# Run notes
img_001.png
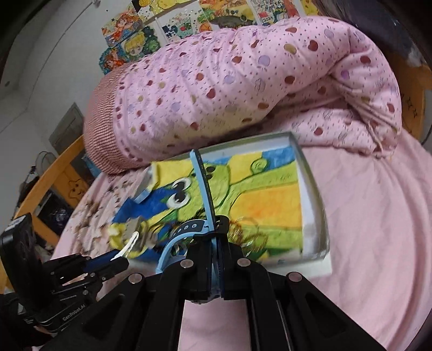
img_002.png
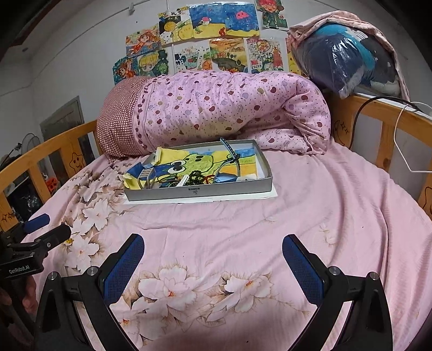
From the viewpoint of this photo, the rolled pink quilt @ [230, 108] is 448 mm away.
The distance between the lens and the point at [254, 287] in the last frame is 166 mm.
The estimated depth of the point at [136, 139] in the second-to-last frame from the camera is 369 mm.
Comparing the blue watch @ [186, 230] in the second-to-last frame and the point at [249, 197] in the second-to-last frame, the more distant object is the point at [249, 197] in the second-to-last frame.
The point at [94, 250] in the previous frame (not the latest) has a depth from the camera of 315 mm.
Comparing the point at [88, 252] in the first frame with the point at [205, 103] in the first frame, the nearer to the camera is the point at [205, 103] in the first frame.
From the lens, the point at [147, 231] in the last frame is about 282 mm away.
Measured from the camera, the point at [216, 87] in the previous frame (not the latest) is 244 mm away.
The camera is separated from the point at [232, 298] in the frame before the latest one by 65 mm.
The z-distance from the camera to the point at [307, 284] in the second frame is 69 mm.
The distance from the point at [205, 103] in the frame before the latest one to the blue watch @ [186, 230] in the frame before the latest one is 234 mm.
